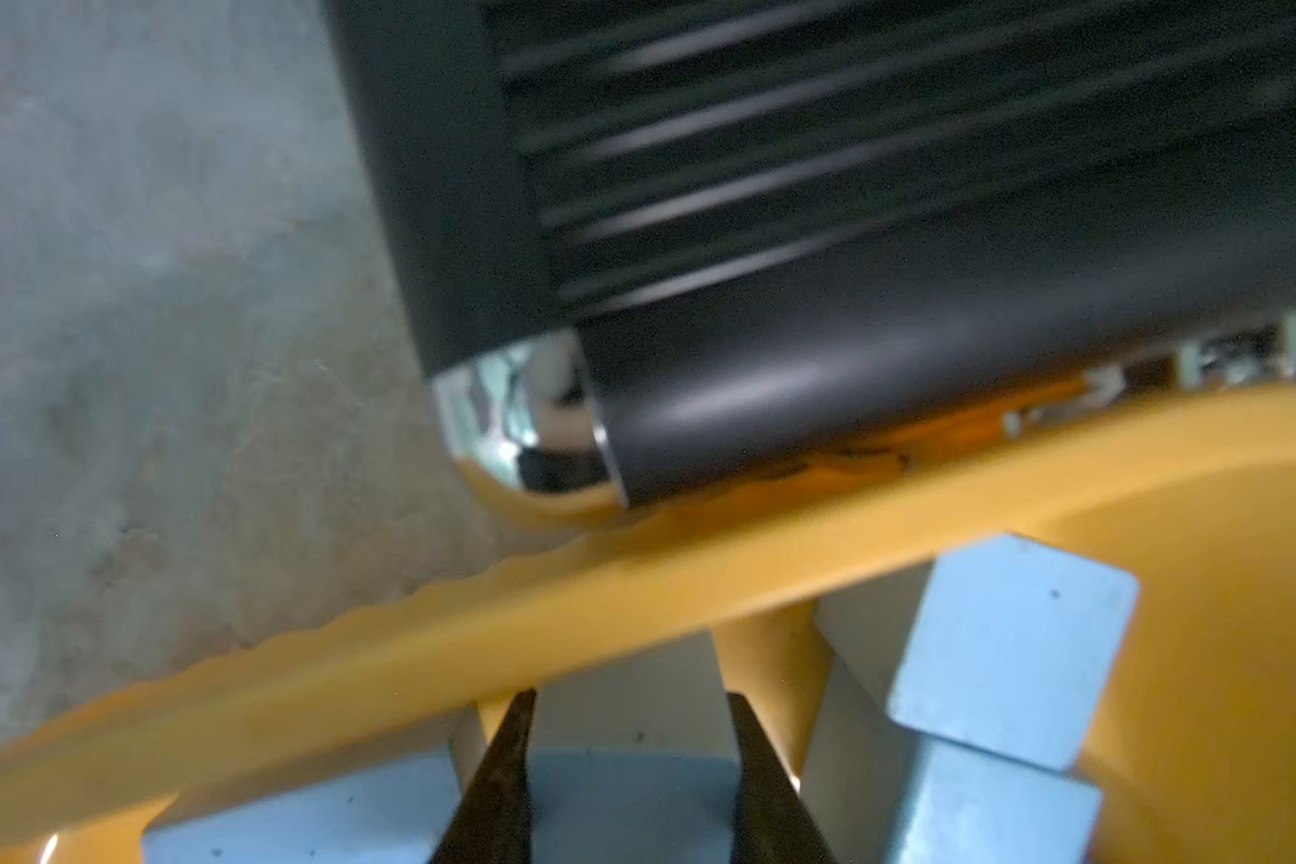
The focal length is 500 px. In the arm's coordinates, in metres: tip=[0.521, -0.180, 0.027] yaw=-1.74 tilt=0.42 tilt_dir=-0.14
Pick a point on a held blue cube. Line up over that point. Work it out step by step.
Held blue cube: pixel (630, 806)
Spot straight below the gripper: (624, 679)
Offset right in the image ≈ 0.001 m
Offset up in the image ≈ 0.009 m (measured parallel to the ground, though from here the point appears below the landing spot)
Image right, in the arm's axes = (cos(yaw), sin(yaw)) = (cos(-1.74), sin(-1.74)) = (-0.168, -0.986)
Image up, in the arm's axes = (-sin(yaw), cos(yaw)) = (0.986, -0.168)
Move = offset right · image right + offset up · image up = 0.001 · (-0.168, -0.986) + 0.009 · (0.986, -0.168) = (0.009, -0.002) m
Goal = tip + move = (0.521, -0.180) + (0.009, -0.002) = (0.530, -0.182) m
Distance to move = √(0.009² + (-0.002)²) = 0.009 m
Lined up already (within 0.02 m)? 0.009 < 0.02, so yes
